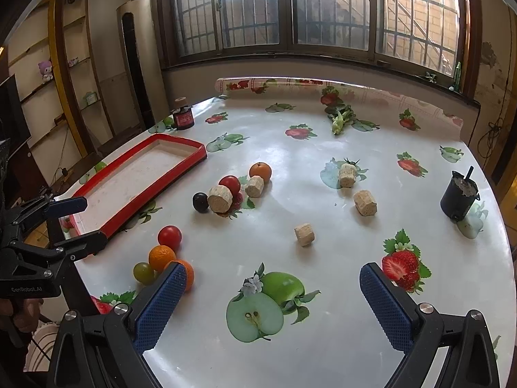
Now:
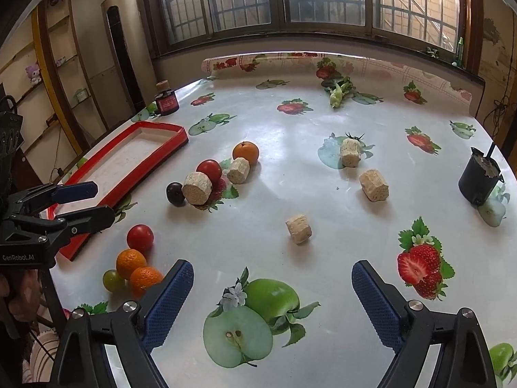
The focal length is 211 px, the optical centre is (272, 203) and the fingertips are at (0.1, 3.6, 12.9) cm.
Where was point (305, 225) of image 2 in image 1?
[310, 232]
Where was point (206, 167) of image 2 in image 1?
[228, 181]
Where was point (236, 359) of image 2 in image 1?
[254, 335]
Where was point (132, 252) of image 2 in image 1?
[165, 248]
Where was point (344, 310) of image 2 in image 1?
[340, 297]
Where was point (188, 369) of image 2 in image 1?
[212, 346]
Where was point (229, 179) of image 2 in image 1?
[247, 193]
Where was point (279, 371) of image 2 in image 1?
[288, 344]
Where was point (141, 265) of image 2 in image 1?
[173, 259]
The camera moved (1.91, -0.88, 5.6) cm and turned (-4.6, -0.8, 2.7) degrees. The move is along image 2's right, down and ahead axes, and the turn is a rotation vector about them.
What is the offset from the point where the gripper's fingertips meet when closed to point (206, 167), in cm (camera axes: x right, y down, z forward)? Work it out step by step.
In image 1: (228, 181)
Lens distortion: too large to triangulate
Depth: about 25.6 cm
Right of the camera: about -8.3 cm
Down from the camera: about -4.6 cm
Offset = (right, down, depth) - fingertips = (-8.3, -4.6, 25.6) - (0.1, 3.6, 12.9) = (-8.4, -8.2, 12.7) cm
Between the fingers? no
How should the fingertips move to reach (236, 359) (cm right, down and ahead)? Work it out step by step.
In image 1: (254, 335)
Lens distortion: too large to triangulate
Depth: about 13.4 cm
Right of the camera: about -2.9 cm
Down from the camera: about 12.6 cm
Offset = (right, down, depth) - fingertips = (-2.9, 12.6, 13.4) - (0.1, 3.6, 12.9) = (-3.0, 9.0, 0.5) cm
Between the fingers? no
